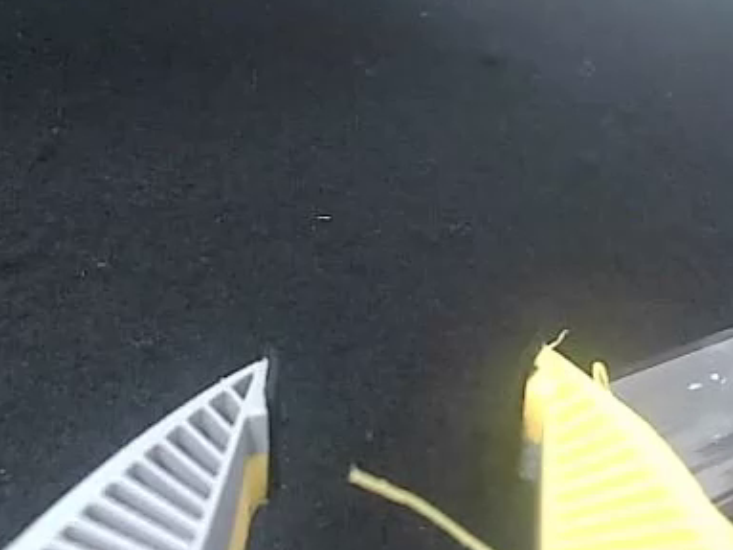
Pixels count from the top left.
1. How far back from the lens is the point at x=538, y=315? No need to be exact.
263 millimeters
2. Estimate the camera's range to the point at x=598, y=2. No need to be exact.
405 millimeters
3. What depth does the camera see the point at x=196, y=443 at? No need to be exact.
112 millimeters
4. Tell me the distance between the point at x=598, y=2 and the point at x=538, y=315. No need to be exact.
208 millimeters
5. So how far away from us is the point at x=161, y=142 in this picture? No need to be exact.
276 millimeters
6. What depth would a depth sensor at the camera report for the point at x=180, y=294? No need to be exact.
239 millimeters
